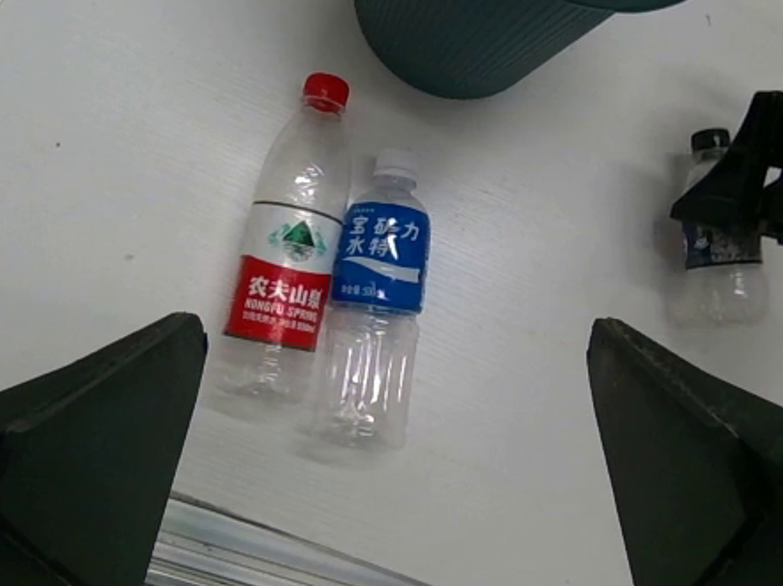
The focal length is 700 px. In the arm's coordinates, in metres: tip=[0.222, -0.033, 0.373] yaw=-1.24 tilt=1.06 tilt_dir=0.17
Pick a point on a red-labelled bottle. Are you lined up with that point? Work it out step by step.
Red-labelled bottle: pixel (266, 351)
Spot straight below the gripper: (279, 347)
Gap right in the image ~ -0.007 m
Gap up in the image ~ -0.003 m
Image right, in the arm's axes = (cos(yaw), sin(yaw)) = (cos(-1.24), sin(-1.24)) = (0.325, -0.946)
Image up, in the arm's axes = (-sin(yaw), cos(yaw)) = (0.946, 0.325)
Move = gap right * image right + gap up * image up = -0.007 * (0.325, -0.946) + (-0.003) * (0.946, 0.325) = (-0.005, 0.006) m
Target = tip + move = (0.222, -0.033) + (-0.005, 0.006) = (0.217, -0.027) m
Length of the move = sqrt((-0.005)**2 + 0.006**2) = 0.008 m
Lined up (within 0.02 m)? 0.008 < 0.02, so yes
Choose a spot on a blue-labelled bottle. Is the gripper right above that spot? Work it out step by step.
Blue-labelled bottle: pixel (385, 241)
Spot straight below the gripper: (279, 347)
Gap right in the image ~ 0.067 m
Gap up in the image ~ 0.070 m
Image right, in the arm's axes = (cos(yaw), sin(yaw)) = (cos(-1.24), sin(-1.24)) = (0.325, -0.946)
Image up, in the arm's axes = (-sin(yaw), cos(yaw)) = (0.946, 0.325)
Move = gap right * image right + gap up * image up = 0.067 * (0.325, -0.946) + 0.070 * (0.946, 0.325) = (0.088, -0.041) m
Target = tip + move = (0.222, -0.033) + (0.088, -0.041) = (0.310, -0.074) m
Length of the move = sqrt(0.088**2 + (-0.041)**2) = 0.097 m
Lined up (within 0.02 m)? 0.097 >= 0.02, so no
